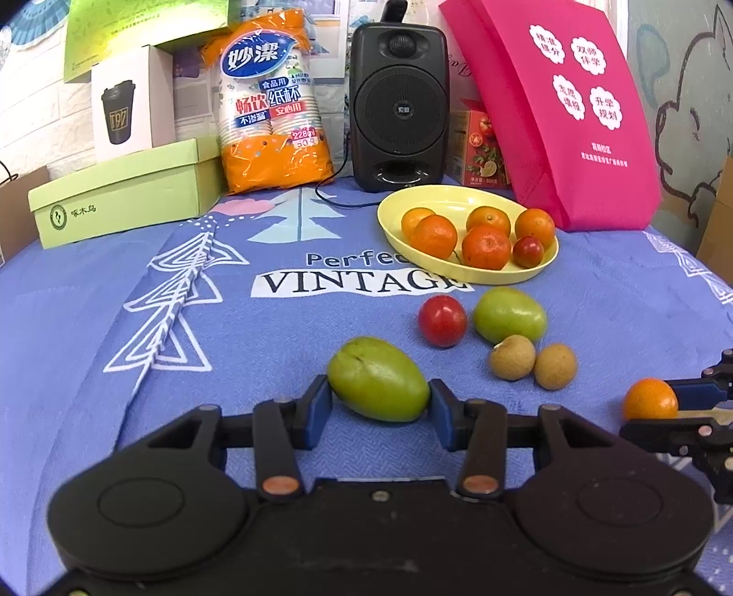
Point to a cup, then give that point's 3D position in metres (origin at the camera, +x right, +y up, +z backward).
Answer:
[126, 110], at (-0.317, 0.240, -0.290)

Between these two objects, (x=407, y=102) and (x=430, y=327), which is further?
(x=407, y=102)

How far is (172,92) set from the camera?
1.180 ft

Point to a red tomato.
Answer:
(442,320)

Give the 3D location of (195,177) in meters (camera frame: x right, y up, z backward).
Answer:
(-0.203, 0.138, -0.323)

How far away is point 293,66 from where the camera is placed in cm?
36.6

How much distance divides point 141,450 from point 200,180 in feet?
1.17

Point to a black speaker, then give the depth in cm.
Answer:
(397, 106), 36.4 cm

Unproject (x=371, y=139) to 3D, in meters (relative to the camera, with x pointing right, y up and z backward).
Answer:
(-0.009, 0.197, -0.384)

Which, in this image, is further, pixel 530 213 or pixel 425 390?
pixel 530 213

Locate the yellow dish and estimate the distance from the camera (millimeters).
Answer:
(458,273), 262 millimeters

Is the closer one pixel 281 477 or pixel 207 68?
pixel 281 477

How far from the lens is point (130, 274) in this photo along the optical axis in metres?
0.25

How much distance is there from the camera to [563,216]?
1.116ft

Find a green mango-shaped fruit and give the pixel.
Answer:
(379, 378)

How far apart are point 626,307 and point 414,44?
1.234 ft

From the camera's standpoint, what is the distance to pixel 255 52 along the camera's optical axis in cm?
33.1

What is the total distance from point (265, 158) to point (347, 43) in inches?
8.97

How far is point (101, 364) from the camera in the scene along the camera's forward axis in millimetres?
164

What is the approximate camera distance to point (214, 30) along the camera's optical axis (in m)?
0.29

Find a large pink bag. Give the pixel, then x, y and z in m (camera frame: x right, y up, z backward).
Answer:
[573, 115], at (0.258, 0.247, -0.349)

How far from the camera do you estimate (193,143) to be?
30.3 cm

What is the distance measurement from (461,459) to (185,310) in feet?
0.66
